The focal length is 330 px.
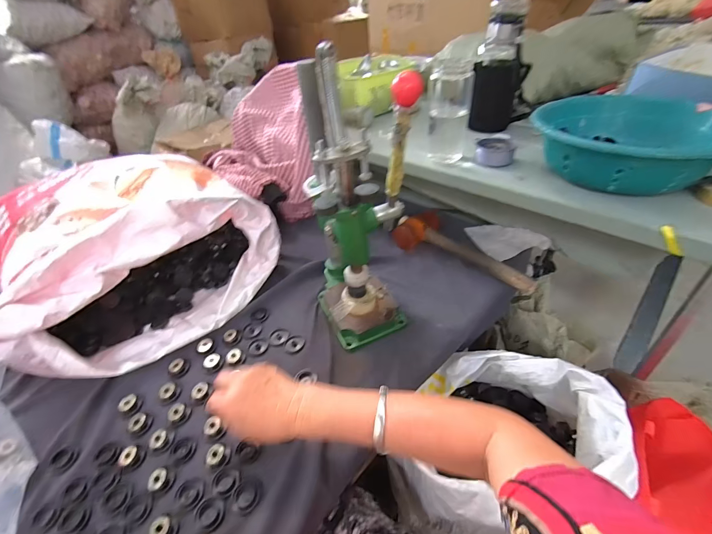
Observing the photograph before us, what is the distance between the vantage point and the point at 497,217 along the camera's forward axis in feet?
2.347

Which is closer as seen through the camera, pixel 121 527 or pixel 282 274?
pixel 121 527

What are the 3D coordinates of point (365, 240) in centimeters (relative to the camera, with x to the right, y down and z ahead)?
(1.5, -4.0, 50.3)

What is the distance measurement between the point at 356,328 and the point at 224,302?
25.3 cm

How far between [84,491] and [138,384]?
145 millimetres

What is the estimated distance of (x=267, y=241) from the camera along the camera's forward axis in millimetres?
650

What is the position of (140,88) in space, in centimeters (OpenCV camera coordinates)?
(-137.6, -114.1, 211.7)

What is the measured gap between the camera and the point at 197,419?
1.581ft

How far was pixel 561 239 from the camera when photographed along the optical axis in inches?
25.98

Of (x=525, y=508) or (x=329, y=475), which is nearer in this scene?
(x=525, y=508)

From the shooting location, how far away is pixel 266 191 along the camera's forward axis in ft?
2.536

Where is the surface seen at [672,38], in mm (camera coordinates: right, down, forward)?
(928, -669, 970)

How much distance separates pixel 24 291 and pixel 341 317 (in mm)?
471

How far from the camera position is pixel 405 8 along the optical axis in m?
1.219

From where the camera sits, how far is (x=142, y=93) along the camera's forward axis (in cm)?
214.4

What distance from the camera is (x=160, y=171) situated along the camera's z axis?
74.8cm

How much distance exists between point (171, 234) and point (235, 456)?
34.4cm

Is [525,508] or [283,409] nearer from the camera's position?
[525,508]

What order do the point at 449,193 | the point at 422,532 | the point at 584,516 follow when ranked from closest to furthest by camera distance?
1. the point at 584,516
2. the point at 422,532
3. the point at 449,193

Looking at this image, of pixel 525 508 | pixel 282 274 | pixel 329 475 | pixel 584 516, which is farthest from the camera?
pixel 282 274

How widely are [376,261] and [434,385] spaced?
27.0 cm

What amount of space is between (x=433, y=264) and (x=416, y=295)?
0.304ft

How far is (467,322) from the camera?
1.858 ft
